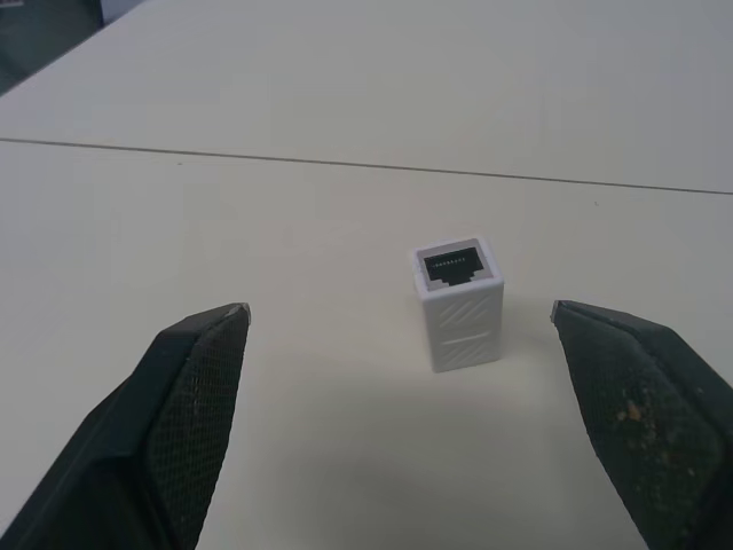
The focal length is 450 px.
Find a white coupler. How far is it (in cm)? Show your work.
Pixel: (458, 304)
Edges: (423, 311), (503, 295)
Apparent size = √((503 − 423)² + (311 − 295)²) = 82 px
Physical size ≈ 2.2 cm
Distance from the camera = focal length × physical size ÷ apparent size = 450 × 2.2 ÷ 82 = 12.1 cm
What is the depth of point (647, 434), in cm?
6.8
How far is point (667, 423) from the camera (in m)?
0.064
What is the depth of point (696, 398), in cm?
6.0
